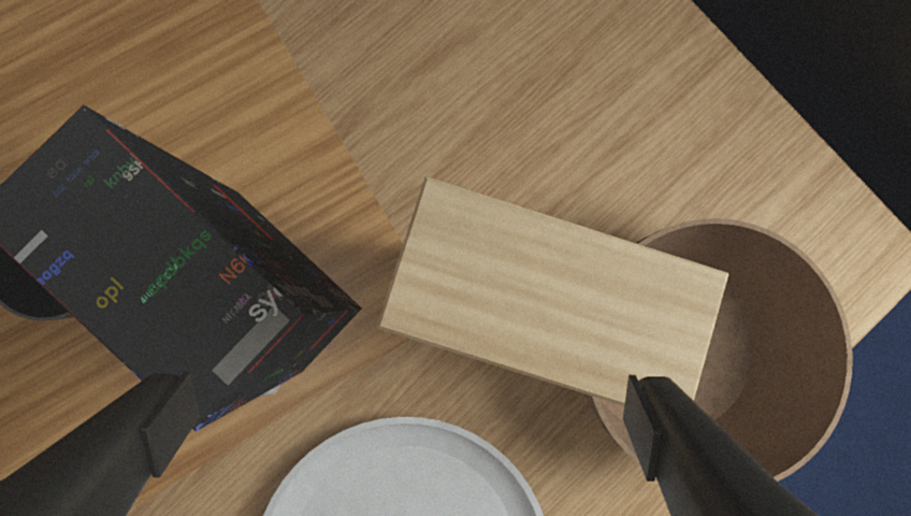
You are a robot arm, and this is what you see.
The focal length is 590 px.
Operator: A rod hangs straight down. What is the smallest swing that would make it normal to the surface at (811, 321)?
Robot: 83°
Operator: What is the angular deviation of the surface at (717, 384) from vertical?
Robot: 90°
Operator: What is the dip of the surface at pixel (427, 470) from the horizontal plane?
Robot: 0°
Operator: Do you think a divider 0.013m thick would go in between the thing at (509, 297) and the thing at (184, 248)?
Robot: yes
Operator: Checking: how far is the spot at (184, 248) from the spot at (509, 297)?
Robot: 0.102m
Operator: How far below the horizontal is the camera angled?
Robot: 85°
